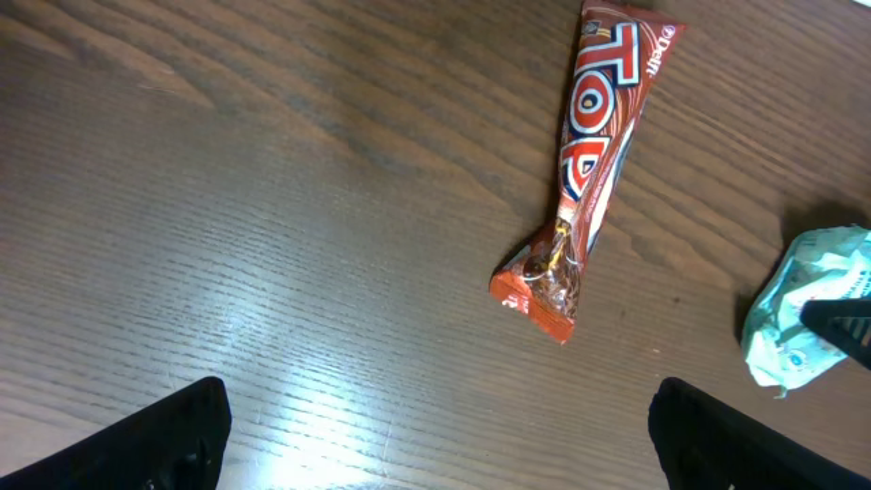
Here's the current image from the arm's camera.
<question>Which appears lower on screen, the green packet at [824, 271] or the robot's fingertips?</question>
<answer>The robot's fingertips are lower in the picture.</answer>
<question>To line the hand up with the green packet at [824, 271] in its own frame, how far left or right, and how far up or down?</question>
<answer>Move 0.242 m right and 0.063 m down.</answer>
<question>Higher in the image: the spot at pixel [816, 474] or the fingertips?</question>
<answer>In the image, the fingertips appear higher than the spot at pixel [816, 474].</answer>
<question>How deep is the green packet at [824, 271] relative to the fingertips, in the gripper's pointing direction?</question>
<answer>Something like 0.169 m.</answer>
